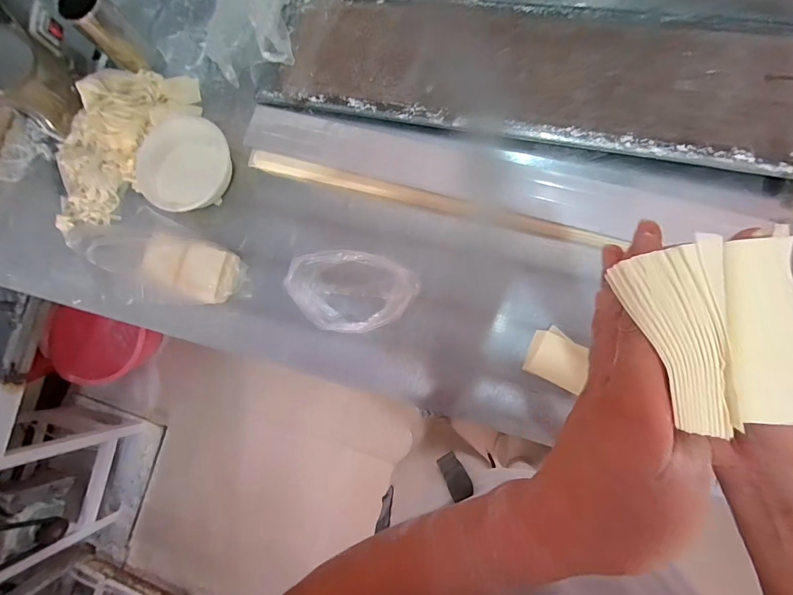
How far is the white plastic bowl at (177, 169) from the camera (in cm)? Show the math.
Opposite edges: (135, 165), (233, 165)
Actual size ≈ 19.6 cm
Apparent size = 233 - 135 = 98 px
Focal length ≈ 350 px
Distance = focal length · actual size / apparent size = 350 · 19.6 / 98 = 70.0 cm
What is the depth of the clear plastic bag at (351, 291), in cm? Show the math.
Opposite edges: (283, 281), (415, 297)
Actual size ≈ 24.0 cm
Apparent size = √((415 - 283)² + (297 - 281)²) = 133 px
Distance = focal length · actual size / apparent size = 350 · 24.0 / 133 = 63.2 cm
